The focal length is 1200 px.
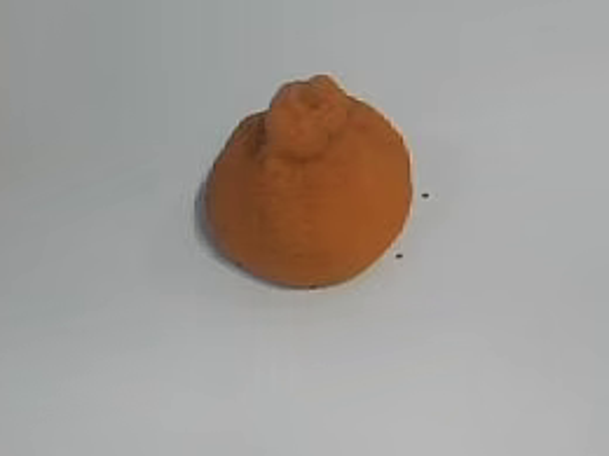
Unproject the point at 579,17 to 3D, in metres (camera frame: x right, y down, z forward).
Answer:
(0.135, -0.103, 0.588)

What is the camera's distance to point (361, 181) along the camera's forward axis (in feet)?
1.512

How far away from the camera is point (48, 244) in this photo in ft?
1.632

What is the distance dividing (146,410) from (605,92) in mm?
259

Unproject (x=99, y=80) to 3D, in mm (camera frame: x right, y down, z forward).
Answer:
(-97, -70, 569)

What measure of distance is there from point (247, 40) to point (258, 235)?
0.514 ft

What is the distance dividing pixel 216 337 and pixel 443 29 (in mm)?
214

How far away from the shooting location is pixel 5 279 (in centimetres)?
48.4

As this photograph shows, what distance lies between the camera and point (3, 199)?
20.32 inches

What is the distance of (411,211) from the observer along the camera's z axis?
50.0 centimetres

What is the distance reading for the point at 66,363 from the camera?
453mm

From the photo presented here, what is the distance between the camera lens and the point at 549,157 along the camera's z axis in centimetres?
52.0

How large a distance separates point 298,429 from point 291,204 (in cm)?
8.5

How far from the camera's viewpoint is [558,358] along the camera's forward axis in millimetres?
444

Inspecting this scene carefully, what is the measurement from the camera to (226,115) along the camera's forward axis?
0.548m

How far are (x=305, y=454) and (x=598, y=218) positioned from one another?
6.46 inches

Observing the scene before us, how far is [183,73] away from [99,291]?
0.453 ft

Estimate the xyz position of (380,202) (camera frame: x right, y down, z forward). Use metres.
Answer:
(0.030, -0.010, 0.467)
